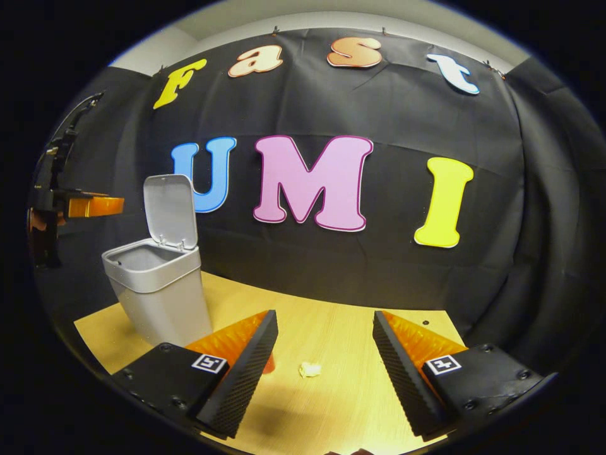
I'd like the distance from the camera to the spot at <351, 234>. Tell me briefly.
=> Maybe 575 millimeters.
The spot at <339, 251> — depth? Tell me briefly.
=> 607 millimeters or so.
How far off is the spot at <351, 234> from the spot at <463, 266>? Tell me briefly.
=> 405 millimeters or so.
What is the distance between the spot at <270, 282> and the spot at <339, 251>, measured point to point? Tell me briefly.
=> They're about 309 millimeters apart.
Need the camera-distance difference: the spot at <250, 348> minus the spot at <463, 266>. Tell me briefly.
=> -399 millimeters, approximately.
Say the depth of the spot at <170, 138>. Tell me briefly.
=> I'd say 628 millimeters.
